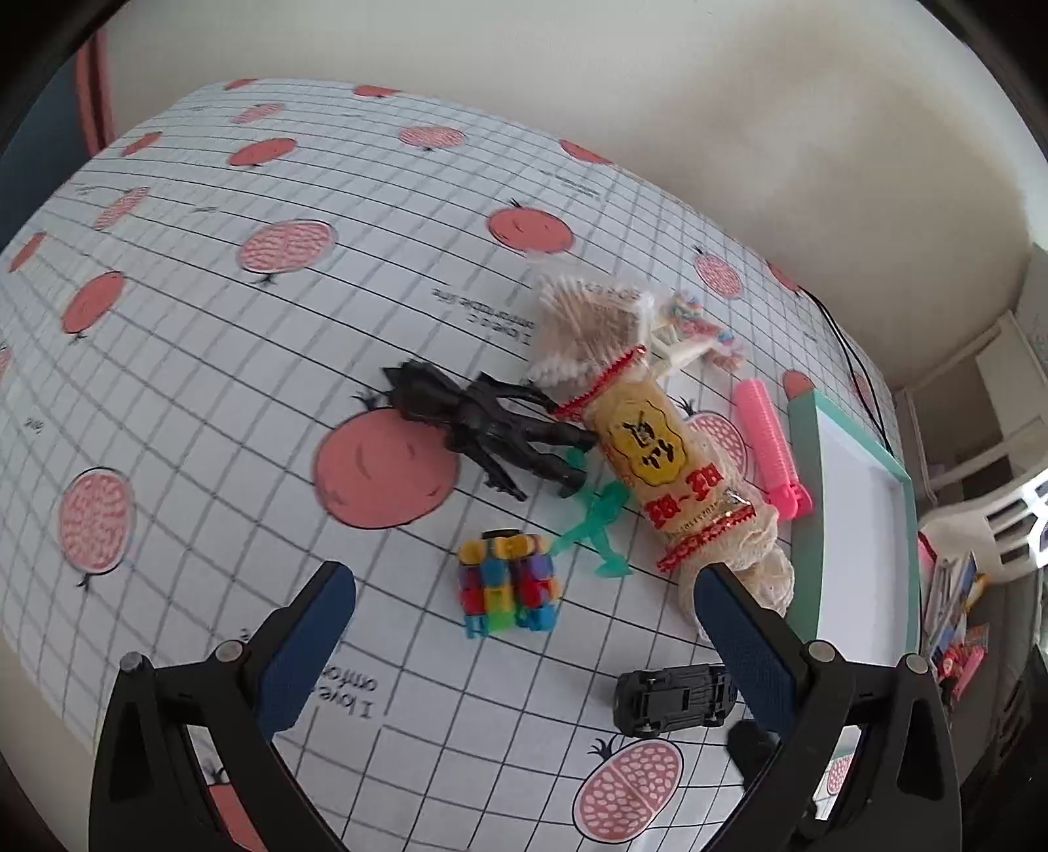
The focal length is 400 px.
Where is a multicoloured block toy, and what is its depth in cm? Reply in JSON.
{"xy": [507, 584], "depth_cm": 14.9}
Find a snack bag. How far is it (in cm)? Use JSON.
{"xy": [678, 486], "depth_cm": 17.6}
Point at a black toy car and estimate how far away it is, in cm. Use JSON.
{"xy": [686, 697], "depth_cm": 15.5}
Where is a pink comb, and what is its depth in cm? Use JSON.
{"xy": [787, 495], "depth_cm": 22.8}
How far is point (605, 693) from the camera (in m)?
0.173
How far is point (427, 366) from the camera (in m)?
0.183
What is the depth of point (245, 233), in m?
0.212
